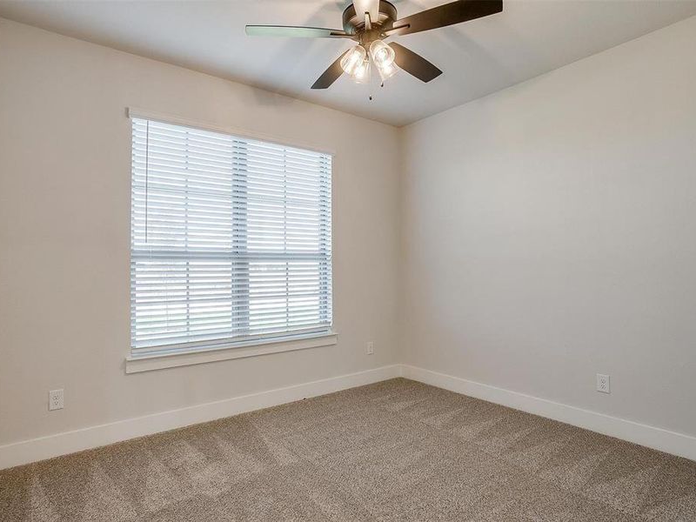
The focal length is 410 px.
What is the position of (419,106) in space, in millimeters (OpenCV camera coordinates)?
(656, -1414, 3774)

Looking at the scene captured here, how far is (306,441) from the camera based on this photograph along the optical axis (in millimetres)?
2714

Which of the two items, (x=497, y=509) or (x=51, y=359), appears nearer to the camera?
(x=497, y=509)

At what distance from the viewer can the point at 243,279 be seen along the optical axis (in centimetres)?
328

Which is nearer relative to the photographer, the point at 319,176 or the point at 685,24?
the point at 685,24

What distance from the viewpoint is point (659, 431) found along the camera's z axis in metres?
2.57

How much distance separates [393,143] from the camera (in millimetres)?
4341

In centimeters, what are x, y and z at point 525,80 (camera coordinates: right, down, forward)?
(139, -142, 325)

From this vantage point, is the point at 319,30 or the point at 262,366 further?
the point at 262,366

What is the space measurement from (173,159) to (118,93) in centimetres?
53

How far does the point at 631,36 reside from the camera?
2.65 metres

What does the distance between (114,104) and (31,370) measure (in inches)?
68.9

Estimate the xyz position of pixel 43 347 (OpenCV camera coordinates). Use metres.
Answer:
(-1.85, 0.53, 2.48)

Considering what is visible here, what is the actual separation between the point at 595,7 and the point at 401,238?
2.49m

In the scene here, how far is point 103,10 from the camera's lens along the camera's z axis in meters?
2.31

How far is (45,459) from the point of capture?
8.02 ft

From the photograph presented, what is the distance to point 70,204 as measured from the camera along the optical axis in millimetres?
2584

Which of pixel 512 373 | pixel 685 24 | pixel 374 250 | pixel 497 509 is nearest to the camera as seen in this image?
pixel 497 509

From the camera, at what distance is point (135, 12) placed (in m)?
2.33

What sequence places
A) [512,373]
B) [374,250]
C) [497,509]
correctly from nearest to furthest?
[497,509] < [512,373] < [374,250]

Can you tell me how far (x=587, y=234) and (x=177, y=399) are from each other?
3.16 metres

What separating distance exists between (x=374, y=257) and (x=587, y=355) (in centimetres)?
201

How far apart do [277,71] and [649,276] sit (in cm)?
290
